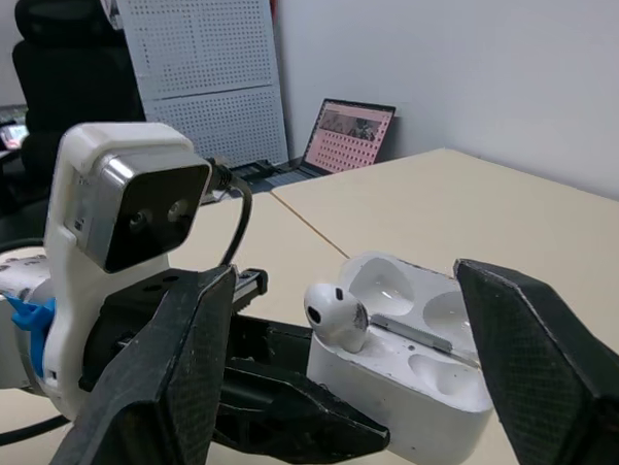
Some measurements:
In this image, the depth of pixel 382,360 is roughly 0.111 metres.
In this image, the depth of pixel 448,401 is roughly 0.101 metres.
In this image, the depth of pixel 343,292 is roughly 0.113 metres.
